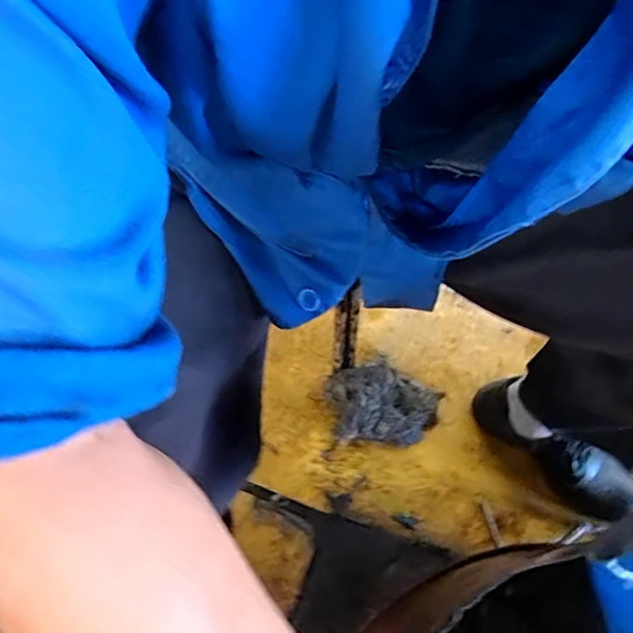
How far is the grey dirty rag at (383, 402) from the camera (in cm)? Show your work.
Opposite edges: (325, 395), (442, 395)
Actual span: about 19.3 cm
Span in pixels = 442 - 325 = 117 px
Focal length: about 520 px
Depth = focal length * actual span / span in pixels = 520 * 19.3 / 117 = 85.8 cm
